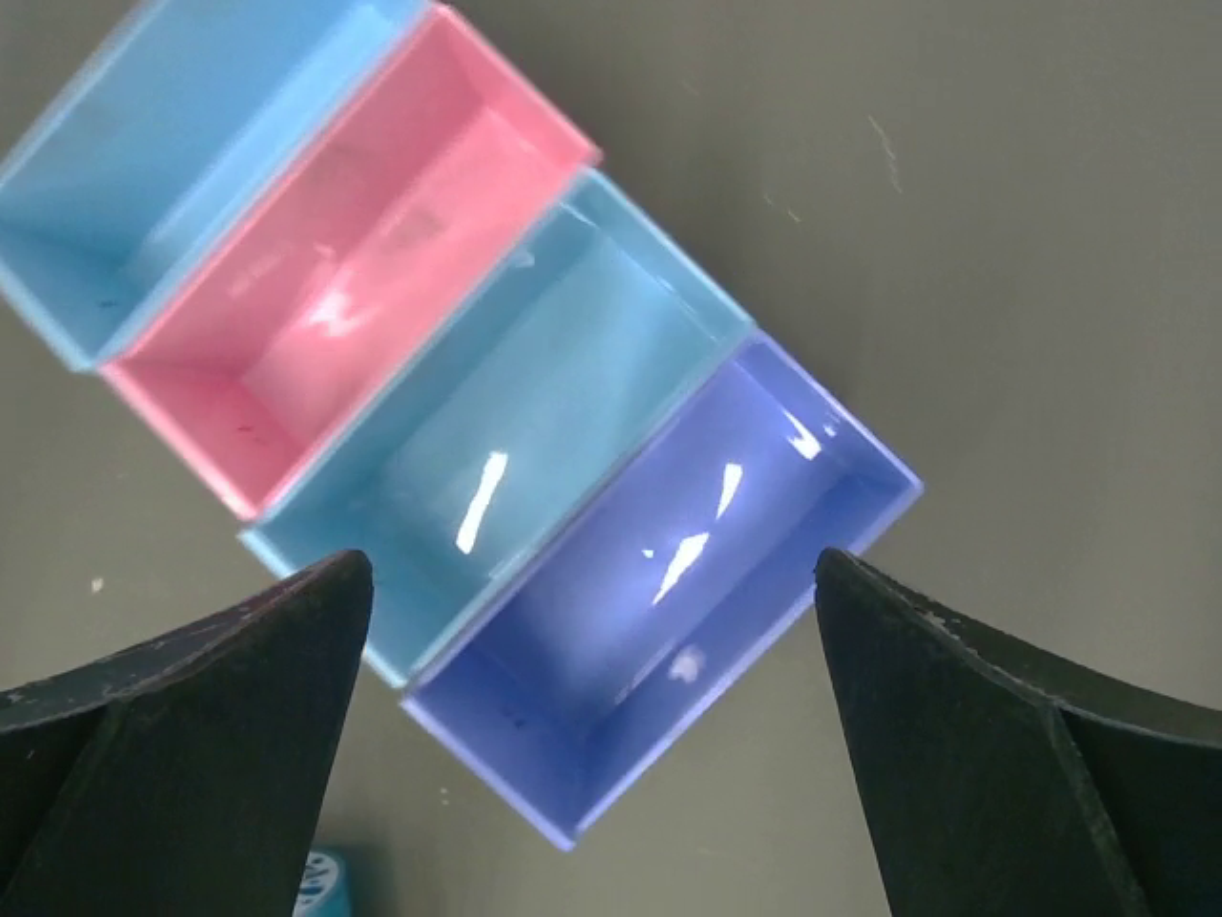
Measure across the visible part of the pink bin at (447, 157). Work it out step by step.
True span ≈ 16.6 cm
Edges: (175, 448), (521, 77)
Span in pixels = √((521 - 175)² + (448 - 77)²) = 507 px
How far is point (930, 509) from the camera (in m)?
0.303
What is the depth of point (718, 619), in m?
0.294
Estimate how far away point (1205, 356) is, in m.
0.293
